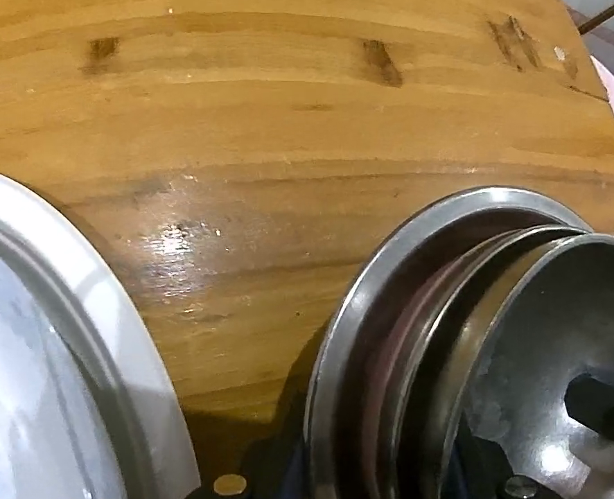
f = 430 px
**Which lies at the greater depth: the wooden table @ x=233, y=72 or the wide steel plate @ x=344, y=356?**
the wooden table

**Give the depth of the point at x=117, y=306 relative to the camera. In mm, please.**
126 mm

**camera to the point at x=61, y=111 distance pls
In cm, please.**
15.4 cm

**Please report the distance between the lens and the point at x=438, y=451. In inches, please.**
3.1 in

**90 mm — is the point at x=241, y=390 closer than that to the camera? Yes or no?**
no

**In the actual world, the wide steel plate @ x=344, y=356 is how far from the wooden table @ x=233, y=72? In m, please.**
0.140 m

